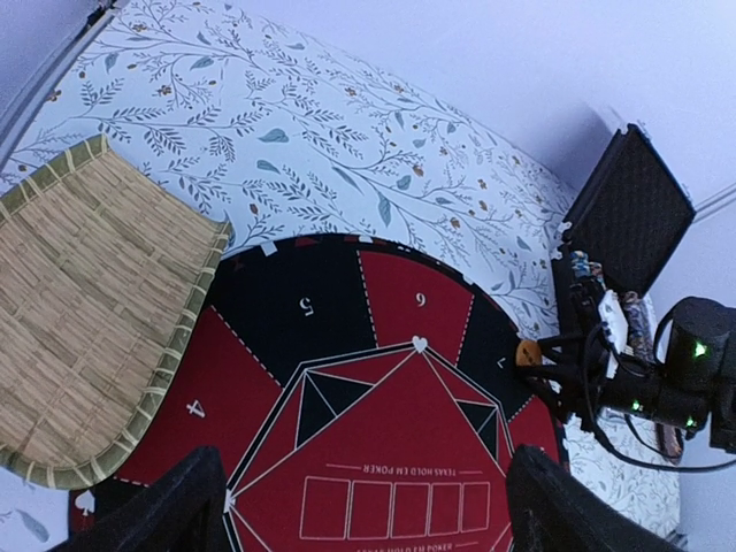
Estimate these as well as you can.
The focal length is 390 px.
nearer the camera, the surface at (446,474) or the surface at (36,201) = surface at (36,201)
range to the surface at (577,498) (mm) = 62
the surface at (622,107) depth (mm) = 513
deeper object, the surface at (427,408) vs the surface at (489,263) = surface at (489,263)
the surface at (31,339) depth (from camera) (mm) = 178
